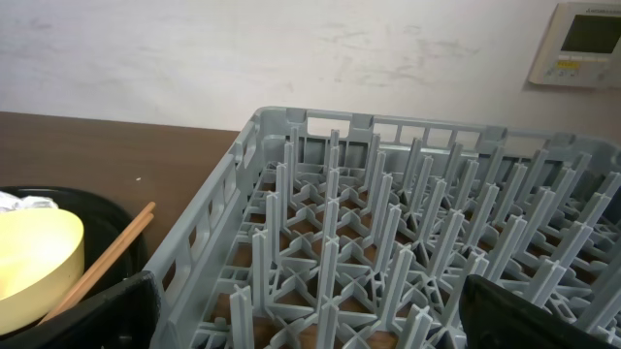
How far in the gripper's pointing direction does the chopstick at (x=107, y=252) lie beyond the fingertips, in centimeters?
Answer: 16.3 cm
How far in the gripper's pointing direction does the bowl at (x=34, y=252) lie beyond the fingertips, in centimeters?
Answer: 16.9 cm
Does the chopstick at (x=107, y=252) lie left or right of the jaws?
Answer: left
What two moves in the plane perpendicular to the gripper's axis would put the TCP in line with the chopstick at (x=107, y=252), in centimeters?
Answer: 19.0 cm to the left, 11.9 cm down
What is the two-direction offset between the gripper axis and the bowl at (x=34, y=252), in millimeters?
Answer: 266 mm to the left, 124 mm down
